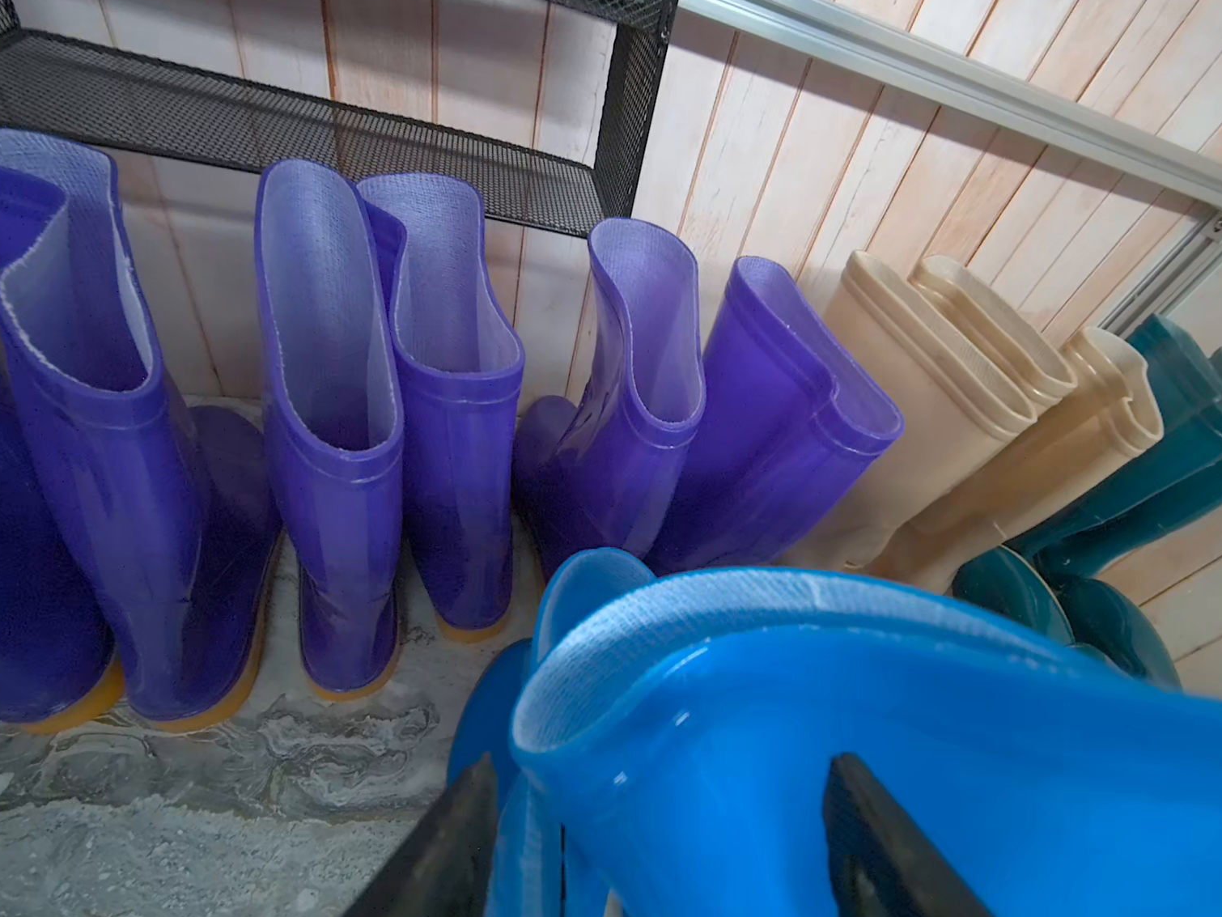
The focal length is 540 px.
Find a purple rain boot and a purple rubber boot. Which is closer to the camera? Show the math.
Purple rain boot: at (445, 410), depth ~ 21.6 cm
Purple rubber boot: at (327, 474), depth ~ 18.0 cm
Comparison: 18.0 < 21.6
Answer: purple rubber boot
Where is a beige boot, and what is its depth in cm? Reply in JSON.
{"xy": [969, 410], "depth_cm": 32.7}
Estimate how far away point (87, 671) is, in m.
0.298
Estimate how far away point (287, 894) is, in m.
0.294
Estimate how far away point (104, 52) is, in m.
0.289
